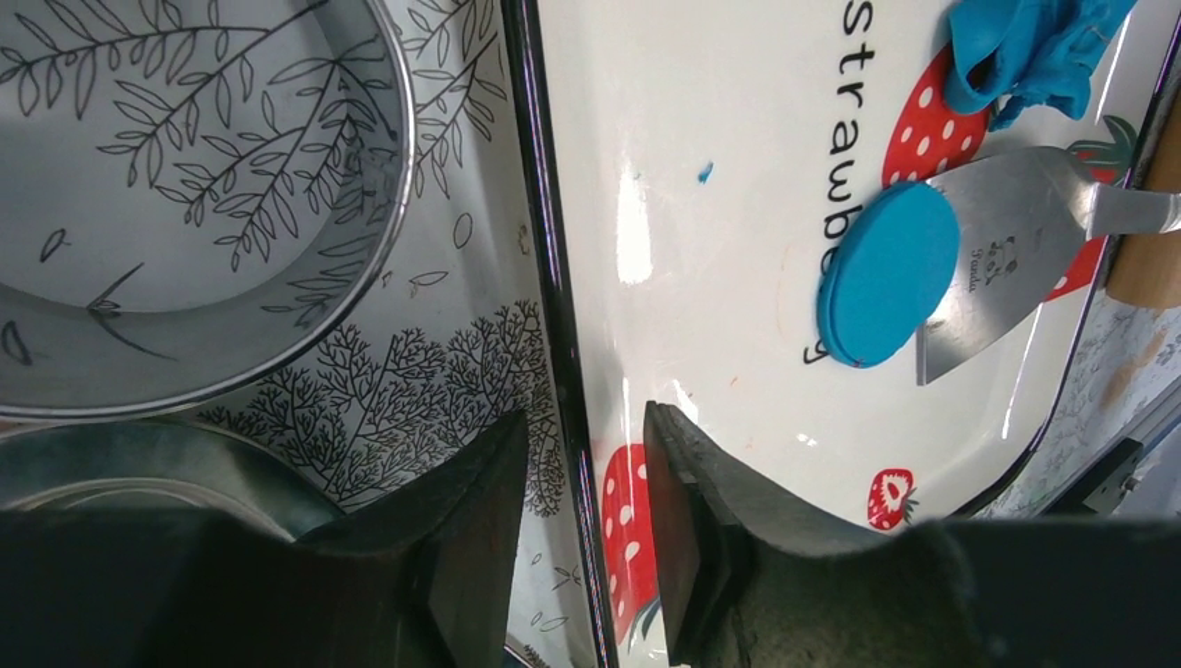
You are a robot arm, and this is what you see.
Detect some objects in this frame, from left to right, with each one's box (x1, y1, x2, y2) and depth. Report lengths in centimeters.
- metal bowl: [0, 0, 415, 420]; 10.0 cm
- white strawberry tray: [539, 0, 1177, 655]; 14.7 cm
- blue round disc: [818, 182, 960, 367]; 19.6 cm
- metal spatula: [916, 148, 1181, 384]; 21.9 cm
- blue crumpled dough: [946, 0, 1135, 129]; 18.5 cm

